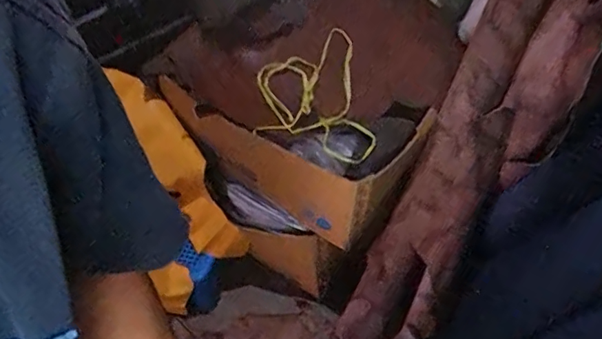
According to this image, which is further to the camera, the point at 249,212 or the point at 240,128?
the point at 249,212

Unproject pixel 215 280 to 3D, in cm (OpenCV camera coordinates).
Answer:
(-24.0, 31.4, 147.1)

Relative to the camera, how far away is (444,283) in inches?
48.92

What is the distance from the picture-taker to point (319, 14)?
137.2cm

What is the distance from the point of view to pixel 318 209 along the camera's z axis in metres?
1.225

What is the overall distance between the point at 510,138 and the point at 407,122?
0.281m

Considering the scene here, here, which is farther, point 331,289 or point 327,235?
point 331,289

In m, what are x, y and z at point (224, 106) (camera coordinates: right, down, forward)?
(-0.194, -0.161, 1.331)

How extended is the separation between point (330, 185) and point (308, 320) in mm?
453

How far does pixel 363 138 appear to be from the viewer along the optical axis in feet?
4.096

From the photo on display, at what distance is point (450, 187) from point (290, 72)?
515mm

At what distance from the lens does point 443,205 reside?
1.223m

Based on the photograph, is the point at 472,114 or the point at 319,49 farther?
the point at 319,49

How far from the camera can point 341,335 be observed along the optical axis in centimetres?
137.4

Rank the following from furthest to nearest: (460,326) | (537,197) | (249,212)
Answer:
(249,212), (460,326), (537,197)

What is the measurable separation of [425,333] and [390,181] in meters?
0.383

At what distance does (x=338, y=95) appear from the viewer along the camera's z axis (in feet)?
4.412

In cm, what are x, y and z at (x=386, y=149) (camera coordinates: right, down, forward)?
(22.2, -5.1, 136.0)

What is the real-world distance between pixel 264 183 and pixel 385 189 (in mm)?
311

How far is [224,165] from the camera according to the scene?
134.5 cm

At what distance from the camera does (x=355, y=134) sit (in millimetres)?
1257

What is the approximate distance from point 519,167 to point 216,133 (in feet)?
2.307

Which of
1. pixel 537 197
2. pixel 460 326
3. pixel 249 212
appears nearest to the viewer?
pixel 537 197
